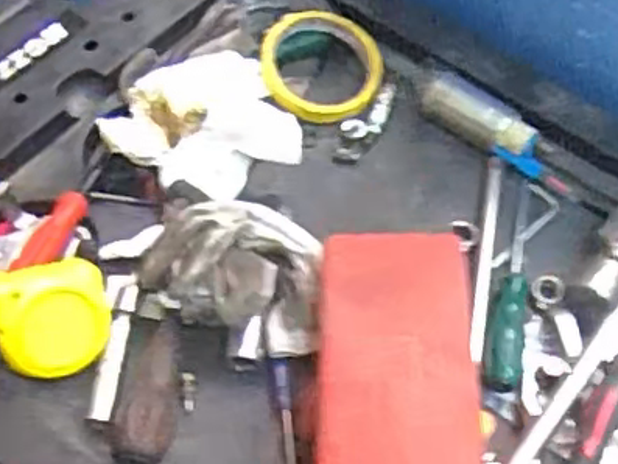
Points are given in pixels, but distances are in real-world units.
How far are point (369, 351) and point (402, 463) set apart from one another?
0.073 meters

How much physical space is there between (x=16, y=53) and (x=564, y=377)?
1.553ft

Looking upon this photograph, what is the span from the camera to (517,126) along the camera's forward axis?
65.6 cm

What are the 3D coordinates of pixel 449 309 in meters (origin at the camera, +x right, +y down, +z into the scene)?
(0.087, 0.048, 0.539)

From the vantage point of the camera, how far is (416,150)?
2.232 feet

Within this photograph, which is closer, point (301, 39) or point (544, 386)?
point (544, 386)

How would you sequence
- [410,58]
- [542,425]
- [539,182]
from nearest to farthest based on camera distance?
[542,425] → [539,182] → [410,58]

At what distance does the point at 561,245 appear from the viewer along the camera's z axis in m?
0.635

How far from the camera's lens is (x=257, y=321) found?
566 millimetres

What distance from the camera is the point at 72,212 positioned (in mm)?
629

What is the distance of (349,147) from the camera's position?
0.681 m

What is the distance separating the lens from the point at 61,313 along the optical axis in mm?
544

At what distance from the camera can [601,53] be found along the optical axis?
2.237 ft

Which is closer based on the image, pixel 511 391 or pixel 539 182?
pixel 511 391

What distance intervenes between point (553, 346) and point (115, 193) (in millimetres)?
333

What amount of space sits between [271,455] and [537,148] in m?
0.297

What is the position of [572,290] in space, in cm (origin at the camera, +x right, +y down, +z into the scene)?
(17.8, 3.9, 58.4)

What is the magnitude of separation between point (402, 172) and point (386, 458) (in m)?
0.259

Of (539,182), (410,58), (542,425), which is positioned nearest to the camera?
(542,425)

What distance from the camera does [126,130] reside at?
2.139 feet

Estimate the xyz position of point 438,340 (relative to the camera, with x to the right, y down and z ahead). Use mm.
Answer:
(78, 65, 525)

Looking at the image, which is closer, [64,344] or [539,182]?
[64,344]

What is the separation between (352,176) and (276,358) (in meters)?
0.167
